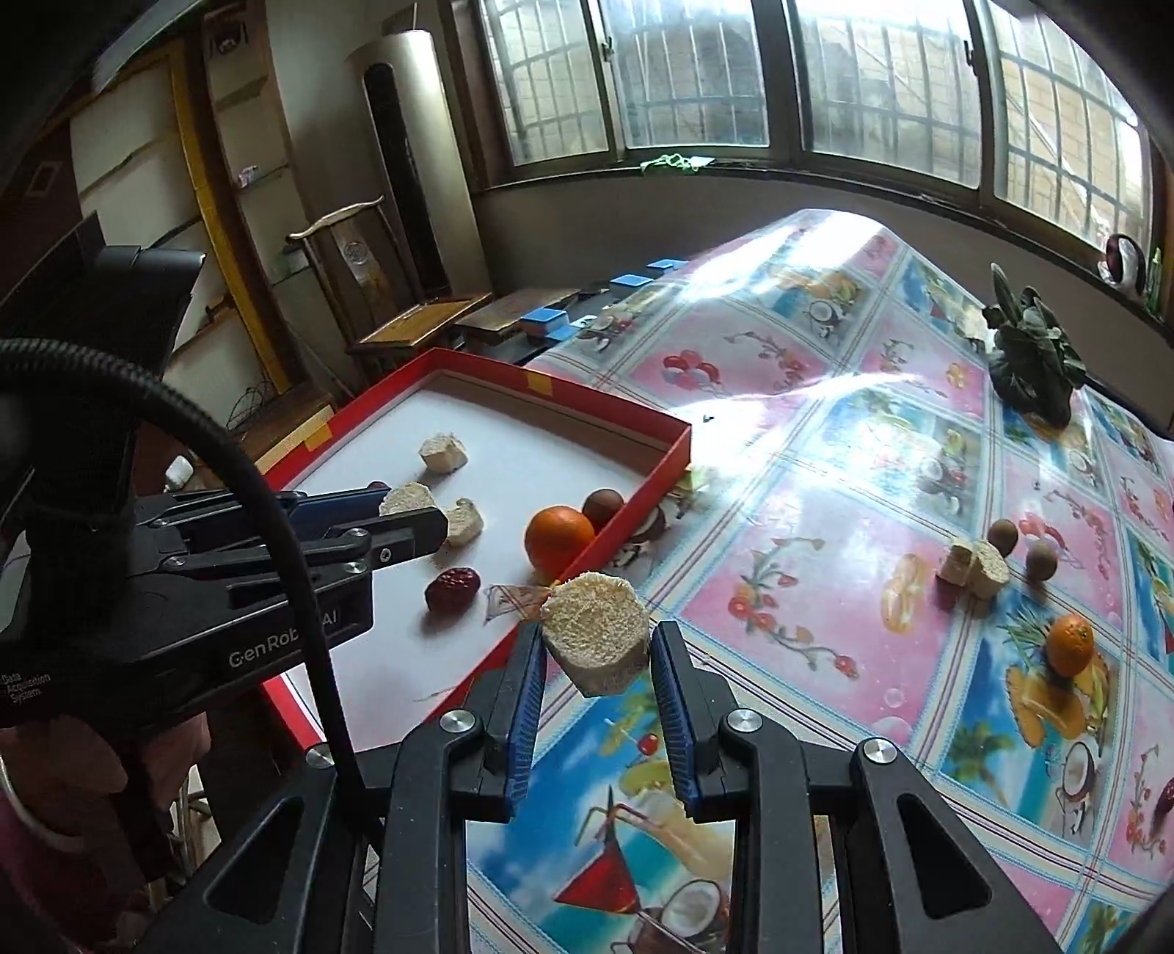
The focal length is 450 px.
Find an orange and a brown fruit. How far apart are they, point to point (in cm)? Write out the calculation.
Orange: pixel (560, 531), depth ≈ 21.1 cm
Brown fruit: pixel (454, 591), depth ≈ 21.4 cm
Gap across the image ≈ 6.0 cm
Depth gap = 21.4 - 21.1 = 0.3 cm
Straight-line distance = √(gap across the image² + depth gap²) = √(6.0² + 0.3²) = 6.0 cm
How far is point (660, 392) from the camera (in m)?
0.334
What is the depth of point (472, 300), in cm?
146.0
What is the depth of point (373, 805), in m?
0.062
